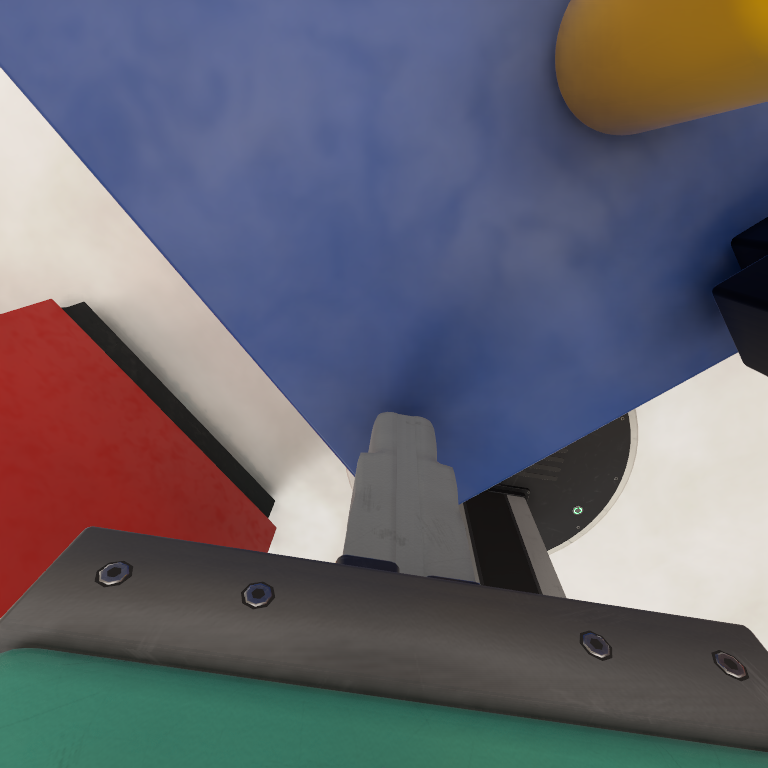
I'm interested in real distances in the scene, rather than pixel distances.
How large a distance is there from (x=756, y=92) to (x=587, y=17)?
1.84 inches

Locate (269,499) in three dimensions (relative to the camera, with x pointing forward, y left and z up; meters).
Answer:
(1.210, 0.301, -0.304)

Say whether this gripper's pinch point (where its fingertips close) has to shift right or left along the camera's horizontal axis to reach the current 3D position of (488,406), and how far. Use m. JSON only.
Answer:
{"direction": "right", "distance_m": 0.034}

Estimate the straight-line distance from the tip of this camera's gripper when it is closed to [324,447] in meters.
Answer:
1.080

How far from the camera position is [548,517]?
95.8cm

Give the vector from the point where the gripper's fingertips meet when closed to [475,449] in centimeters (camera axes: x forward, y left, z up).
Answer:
(1.7, -3.0, -0.6)

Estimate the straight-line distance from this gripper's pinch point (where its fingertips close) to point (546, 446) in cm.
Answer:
6.0

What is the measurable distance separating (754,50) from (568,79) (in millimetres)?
64

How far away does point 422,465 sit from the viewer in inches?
5.08

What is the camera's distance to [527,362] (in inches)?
6.54

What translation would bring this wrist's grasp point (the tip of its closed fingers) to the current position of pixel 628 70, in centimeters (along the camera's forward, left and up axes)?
(-6.7, -4.5, 8.5)

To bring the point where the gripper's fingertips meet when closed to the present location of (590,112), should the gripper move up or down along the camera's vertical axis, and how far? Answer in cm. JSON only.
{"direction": "up", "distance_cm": 9.3}

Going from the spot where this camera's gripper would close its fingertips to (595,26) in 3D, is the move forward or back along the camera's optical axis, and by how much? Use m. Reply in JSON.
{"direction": "back", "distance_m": 0.062}

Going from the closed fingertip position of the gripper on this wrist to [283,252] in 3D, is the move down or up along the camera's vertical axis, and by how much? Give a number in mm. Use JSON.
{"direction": "up", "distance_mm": 63}

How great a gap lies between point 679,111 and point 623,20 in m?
0.022

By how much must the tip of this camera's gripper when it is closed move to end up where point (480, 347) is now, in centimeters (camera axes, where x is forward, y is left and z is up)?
(0.1, -2.9, 3.3)

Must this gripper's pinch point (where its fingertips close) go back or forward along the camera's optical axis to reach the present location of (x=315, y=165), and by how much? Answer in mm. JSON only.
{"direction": "back", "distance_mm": 20}

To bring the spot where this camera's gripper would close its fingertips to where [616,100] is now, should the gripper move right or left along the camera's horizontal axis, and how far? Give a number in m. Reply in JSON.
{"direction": "right", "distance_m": 0.049}

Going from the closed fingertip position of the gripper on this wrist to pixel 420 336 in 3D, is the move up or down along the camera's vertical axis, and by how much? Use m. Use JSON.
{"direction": "up", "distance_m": 0.036}

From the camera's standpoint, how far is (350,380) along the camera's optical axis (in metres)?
0.171
